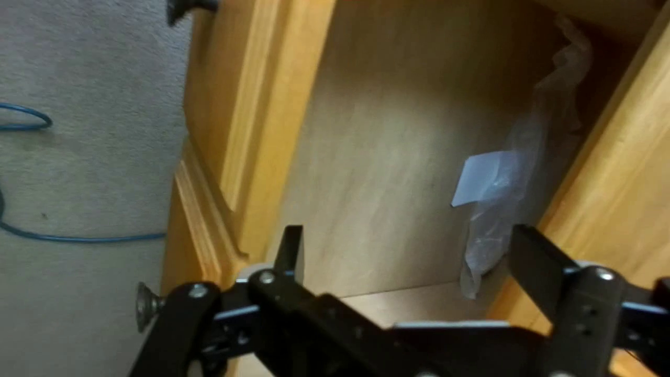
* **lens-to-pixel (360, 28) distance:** 270 millimeters
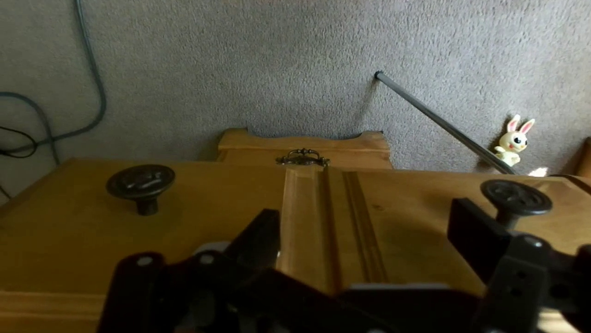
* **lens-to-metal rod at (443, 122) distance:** 582 millimeters
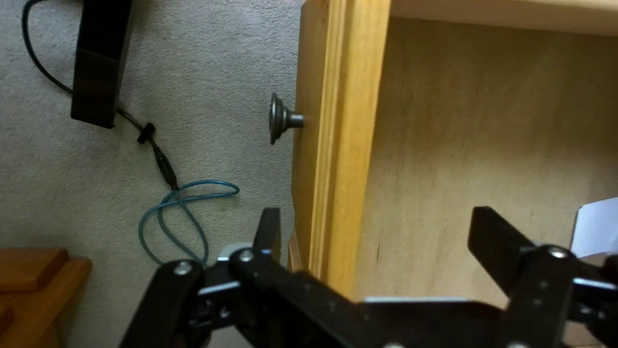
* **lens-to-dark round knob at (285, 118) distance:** 218 millimeters
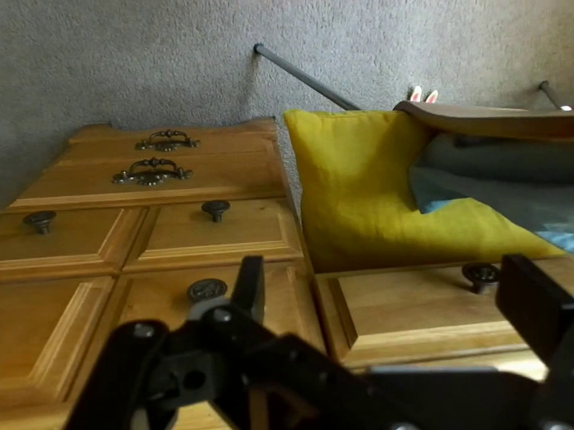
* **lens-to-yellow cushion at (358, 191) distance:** 471 millimeters
